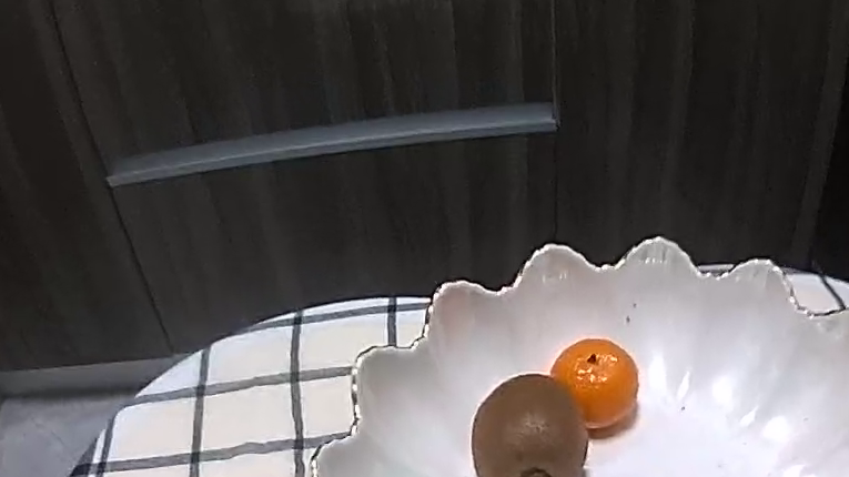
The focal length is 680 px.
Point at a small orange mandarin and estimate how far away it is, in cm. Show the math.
Position in the image: (595, 382)
Endpoints: (574, 341), (628, 422)
Span in the image = sqrt((628 - 574)^2 + (422 - 341)^2) = 97 px
True span ≈ 5.1 cm
Depth = focal length * true span / span in the image = 680 * 5.1 / 97 = 35.8 cm
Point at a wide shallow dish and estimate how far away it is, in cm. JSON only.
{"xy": [837, 395], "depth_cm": 30.0}
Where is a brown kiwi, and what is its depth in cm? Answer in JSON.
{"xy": [526, 444], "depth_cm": 29.4}
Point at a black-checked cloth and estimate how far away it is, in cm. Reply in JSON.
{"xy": [240, 430], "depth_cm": 38.8}
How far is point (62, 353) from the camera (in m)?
1.026
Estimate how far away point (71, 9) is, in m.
0.688
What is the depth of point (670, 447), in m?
0.335
